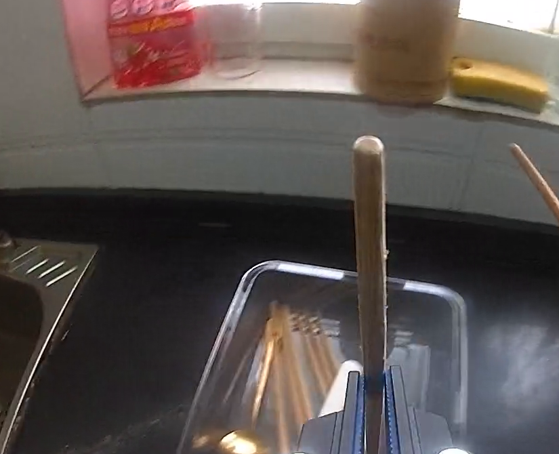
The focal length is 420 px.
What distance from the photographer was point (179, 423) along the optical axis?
1.099ft

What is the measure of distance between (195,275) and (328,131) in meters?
0.21

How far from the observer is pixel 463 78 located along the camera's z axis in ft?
1.21

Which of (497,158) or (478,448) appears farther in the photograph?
(497,158)

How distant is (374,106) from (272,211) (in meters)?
0.17

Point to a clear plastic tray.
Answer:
[434, 300]

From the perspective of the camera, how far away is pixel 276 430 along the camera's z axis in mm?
320

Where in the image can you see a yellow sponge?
(494, 80)

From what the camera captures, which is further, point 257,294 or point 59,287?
point 59,287

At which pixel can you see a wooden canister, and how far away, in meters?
(406, 28), 0.325 meters

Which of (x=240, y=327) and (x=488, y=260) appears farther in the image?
(x=488, y=260)

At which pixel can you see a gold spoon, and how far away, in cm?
(238, 445), 29.6 cm

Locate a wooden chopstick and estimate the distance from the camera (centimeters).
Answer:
(370,272), 9.5 centimeters

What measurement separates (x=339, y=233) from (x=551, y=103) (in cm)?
28.9

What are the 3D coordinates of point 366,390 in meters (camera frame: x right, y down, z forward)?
(0.024, 0.047, 0.111)

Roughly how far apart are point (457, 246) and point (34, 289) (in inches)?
21.00

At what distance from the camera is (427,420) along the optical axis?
87 millimetres

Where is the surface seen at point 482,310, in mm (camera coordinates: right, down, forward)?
(213, 86, 394)

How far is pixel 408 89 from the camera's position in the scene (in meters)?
0.36

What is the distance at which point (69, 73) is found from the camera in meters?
0.43

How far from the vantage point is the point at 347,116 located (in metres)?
0.41

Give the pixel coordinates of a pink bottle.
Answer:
(150, 8)

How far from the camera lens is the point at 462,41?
1.281ft
